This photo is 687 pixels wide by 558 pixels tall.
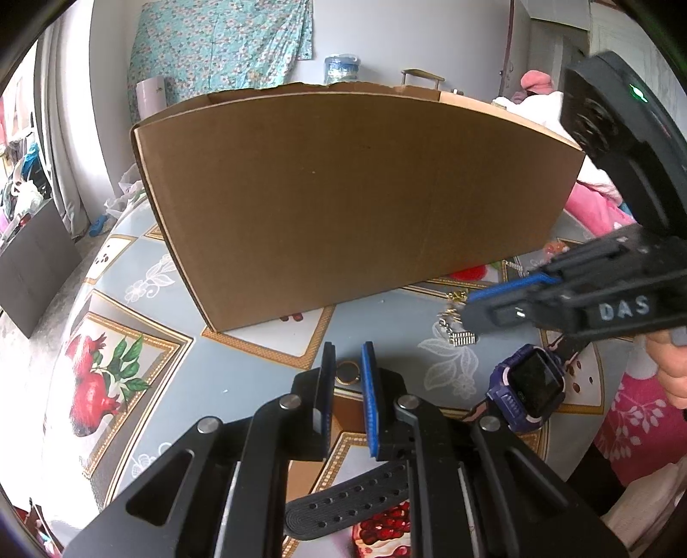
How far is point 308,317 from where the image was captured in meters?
0.148

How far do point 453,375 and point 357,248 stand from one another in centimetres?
8.2

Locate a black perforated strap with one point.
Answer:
(344, 502)

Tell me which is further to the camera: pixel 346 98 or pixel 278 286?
pixel 278 286

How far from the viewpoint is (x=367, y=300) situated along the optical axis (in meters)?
0.158

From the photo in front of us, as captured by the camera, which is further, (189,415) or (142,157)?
(189,415)

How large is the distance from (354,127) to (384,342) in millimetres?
105

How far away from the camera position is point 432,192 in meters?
0.114

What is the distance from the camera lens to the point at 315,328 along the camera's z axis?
14.3cm

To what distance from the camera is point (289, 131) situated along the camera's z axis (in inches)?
3.01

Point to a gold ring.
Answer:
[347,372]

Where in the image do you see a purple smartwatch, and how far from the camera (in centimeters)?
[528, 386], 10.2 centimeters

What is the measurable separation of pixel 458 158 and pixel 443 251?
6.2cm

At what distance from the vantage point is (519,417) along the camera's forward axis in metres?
0.090

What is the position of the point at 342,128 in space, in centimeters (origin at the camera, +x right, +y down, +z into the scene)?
(0.0, -5.7, 8.1)

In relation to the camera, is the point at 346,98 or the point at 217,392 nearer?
the point at 346,98

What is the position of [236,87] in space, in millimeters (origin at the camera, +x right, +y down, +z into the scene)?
(-748, -1409, 1329)

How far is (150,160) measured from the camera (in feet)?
0.207

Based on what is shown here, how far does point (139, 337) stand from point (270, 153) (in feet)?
0.455

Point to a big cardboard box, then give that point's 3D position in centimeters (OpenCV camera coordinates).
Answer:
(344, 198), at (0.0, -3.7, 10.3)

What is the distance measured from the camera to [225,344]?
0.437 ft
